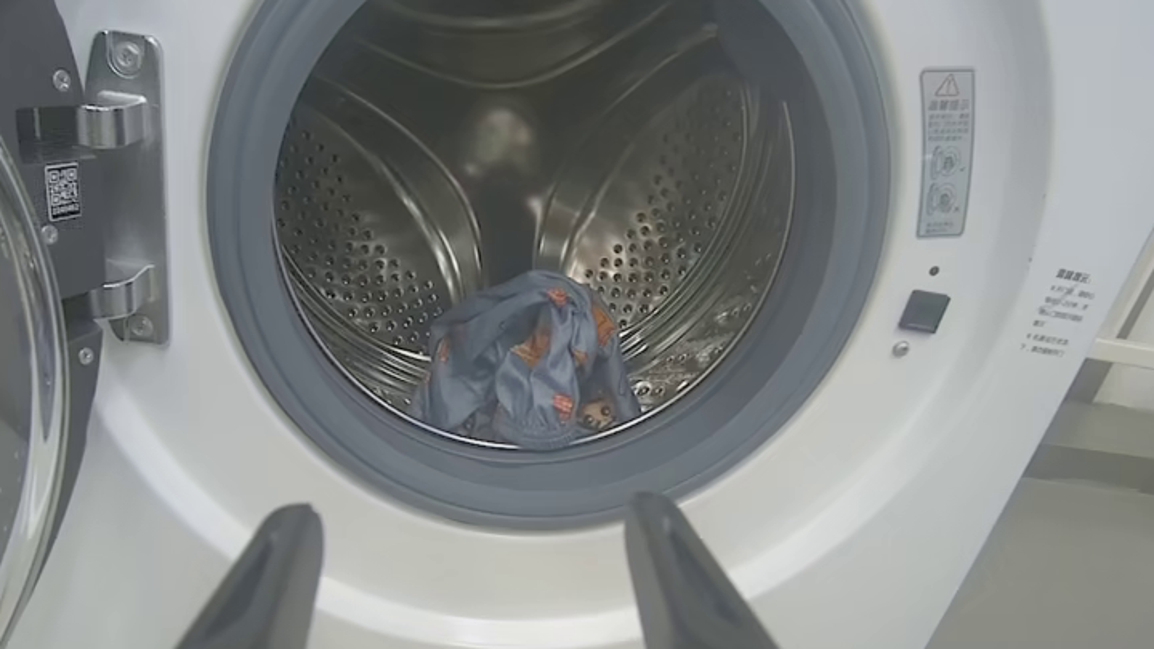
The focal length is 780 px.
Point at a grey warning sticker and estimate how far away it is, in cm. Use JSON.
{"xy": [944, 151], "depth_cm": 35.9}
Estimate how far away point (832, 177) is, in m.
0.364
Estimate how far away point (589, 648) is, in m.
0.466
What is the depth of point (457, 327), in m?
0.531
